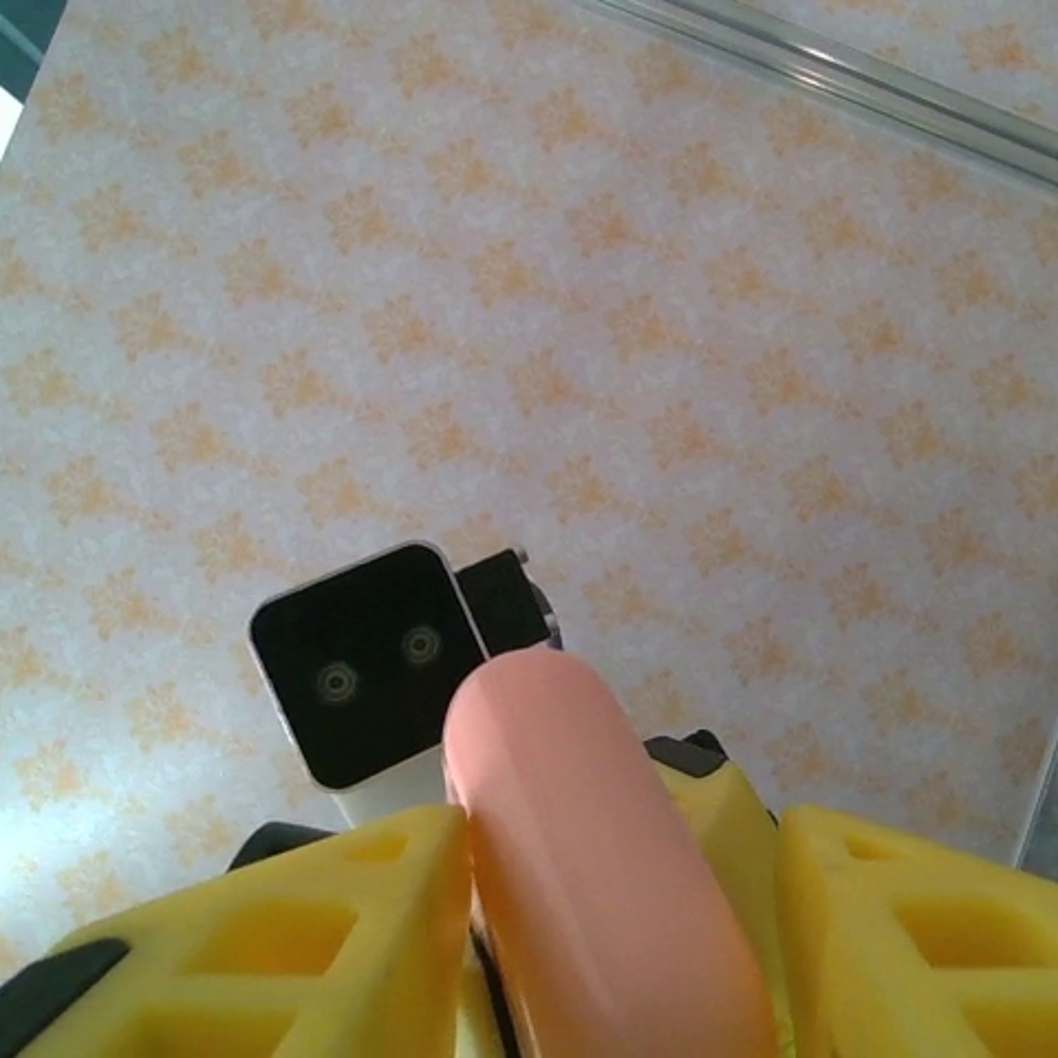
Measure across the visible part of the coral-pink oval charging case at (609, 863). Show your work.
True size ≈ 2.3 cm
Endpoints: (478, 904), (693, 838)
Size in the image = sqrt((693 - 478)^2 + (904 - 838)^2) = 225 px
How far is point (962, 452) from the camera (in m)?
0.732
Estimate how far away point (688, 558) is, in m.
0.712
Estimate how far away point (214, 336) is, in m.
0.694
